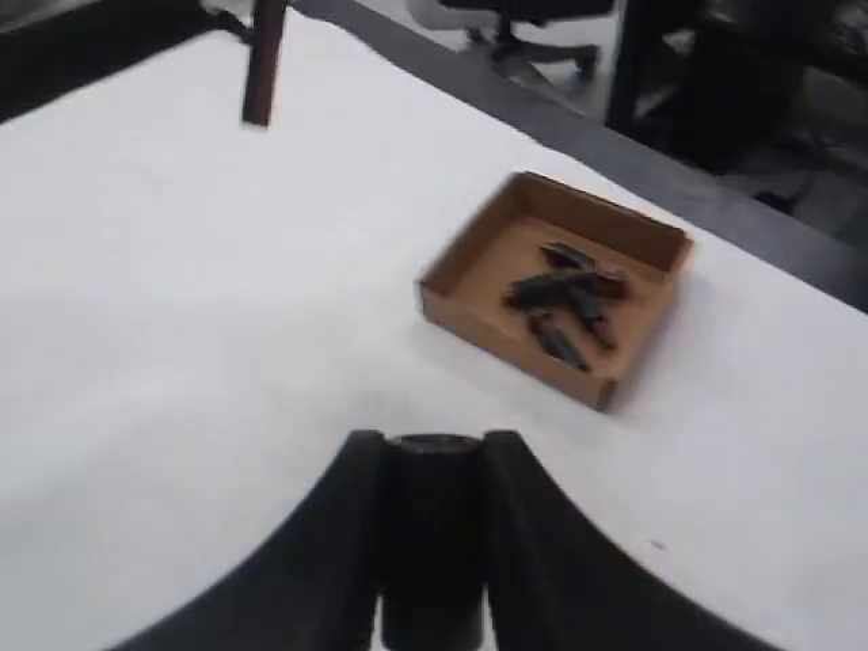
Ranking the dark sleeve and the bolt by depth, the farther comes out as the bolt.
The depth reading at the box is 21.0 inches.
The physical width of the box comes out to 6.4 inches.
